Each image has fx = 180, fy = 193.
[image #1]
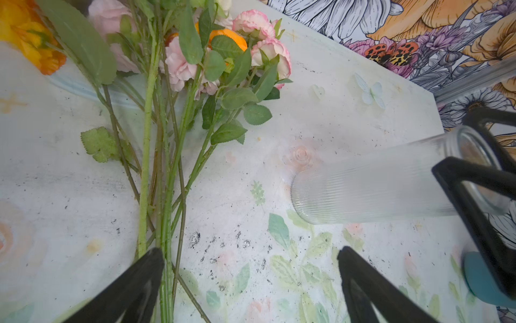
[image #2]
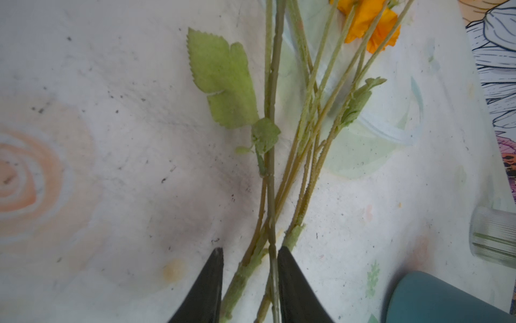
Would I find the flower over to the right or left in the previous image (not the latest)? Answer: left
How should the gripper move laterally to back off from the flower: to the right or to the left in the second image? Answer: left
